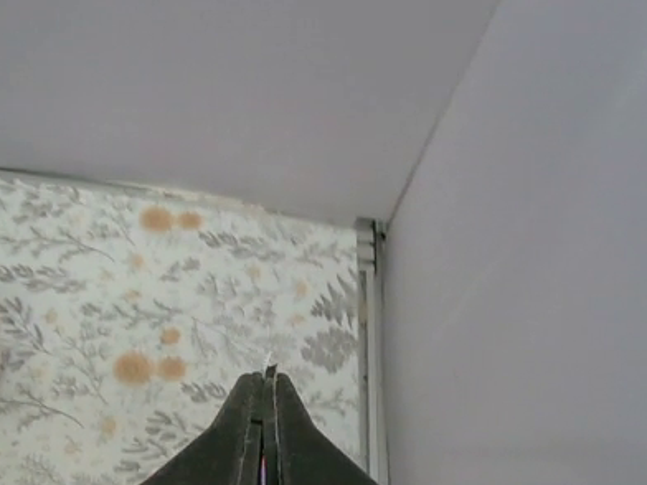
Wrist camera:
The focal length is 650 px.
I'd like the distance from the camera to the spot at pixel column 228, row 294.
744 millimeters
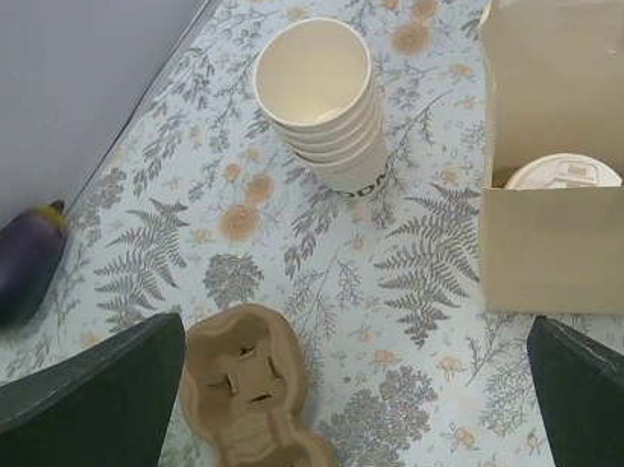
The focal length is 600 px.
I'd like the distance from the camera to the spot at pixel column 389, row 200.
575 millimeters
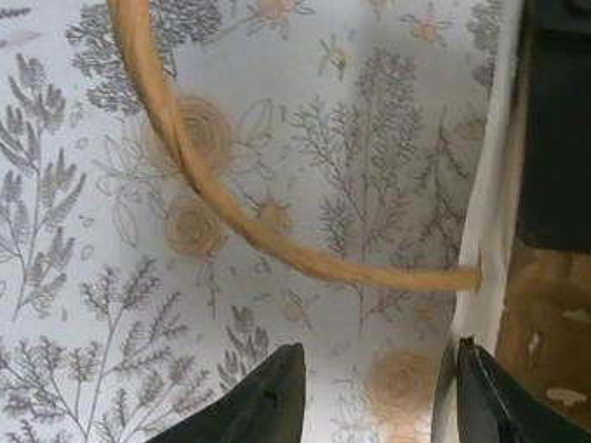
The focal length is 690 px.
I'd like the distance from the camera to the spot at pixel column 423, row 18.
377 millimeters
